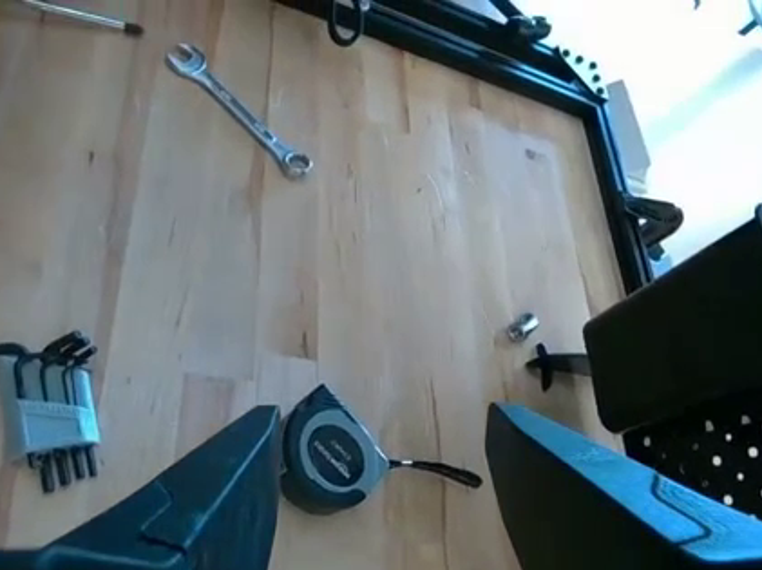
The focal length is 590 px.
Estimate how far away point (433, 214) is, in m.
0.49
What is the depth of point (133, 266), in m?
0.37
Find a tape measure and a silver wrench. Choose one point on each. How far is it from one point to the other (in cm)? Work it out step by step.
Tape measure: pixel (335, 464), depth ~ 33.3 cm
Silver wrench: pixel (187, 57), depth ~ 45.1 cm
Gap in the image plane ~ 30.9 cm
Depth gap = 45.1 - 33.3 = 11.8 cm
Straight-line distance = sqrt(gap in the image plane**2 + depth gap**2) = sqrt(30.9**2 + 11.8**2) = 33.1 cm
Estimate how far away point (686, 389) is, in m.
0.32
